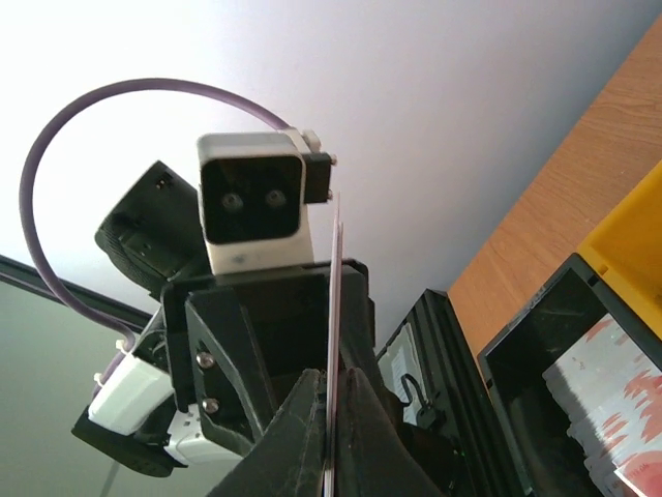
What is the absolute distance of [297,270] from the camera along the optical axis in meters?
0.190

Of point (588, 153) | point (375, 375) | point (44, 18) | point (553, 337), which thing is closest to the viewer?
point (375, 375)

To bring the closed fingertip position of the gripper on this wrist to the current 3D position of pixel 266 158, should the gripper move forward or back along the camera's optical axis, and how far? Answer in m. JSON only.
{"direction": "forward", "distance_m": 0.067}

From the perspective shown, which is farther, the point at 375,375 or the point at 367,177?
the point at 367,177

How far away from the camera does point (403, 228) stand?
653 millimetres

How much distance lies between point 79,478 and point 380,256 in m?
1.074

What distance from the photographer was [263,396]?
0.126 metres

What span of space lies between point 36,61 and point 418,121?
533 mm

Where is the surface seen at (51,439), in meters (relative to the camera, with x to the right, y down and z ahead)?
(-0.710, 0.490, 1.017)

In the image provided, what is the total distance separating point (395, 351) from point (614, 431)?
435mm

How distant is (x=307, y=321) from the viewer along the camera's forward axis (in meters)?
0.187

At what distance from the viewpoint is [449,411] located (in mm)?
471

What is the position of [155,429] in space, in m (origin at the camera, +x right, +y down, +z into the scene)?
(-0.193, 0.202, 0.444)

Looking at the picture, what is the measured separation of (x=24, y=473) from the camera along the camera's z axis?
1093 millimetres

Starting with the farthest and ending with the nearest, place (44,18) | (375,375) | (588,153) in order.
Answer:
(44,18) → (588,153) → (375,375)

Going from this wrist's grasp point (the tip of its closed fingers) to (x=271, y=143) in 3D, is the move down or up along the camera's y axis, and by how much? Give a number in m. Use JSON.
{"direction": "up", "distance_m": 0.075}

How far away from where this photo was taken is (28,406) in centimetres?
95.6

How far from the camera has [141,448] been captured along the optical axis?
17.26 inches

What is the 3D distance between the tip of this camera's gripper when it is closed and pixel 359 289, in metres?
0.080

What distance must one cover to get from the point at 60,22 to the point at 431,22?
1.592 ft

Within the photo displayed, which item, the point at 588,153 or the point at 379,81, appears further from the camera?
the point at 379,81

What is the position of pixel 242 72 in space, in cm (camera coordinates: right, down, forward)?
(-12.0, -23.7, 55.1)

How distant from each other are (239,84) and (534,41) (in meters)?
0.396

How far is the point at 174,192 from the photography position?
23.8 centimetres

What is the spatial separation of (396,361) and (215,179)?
571mm

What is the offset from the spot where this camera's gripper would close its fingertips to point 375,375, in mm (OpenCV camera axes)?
(14, 11, 43)
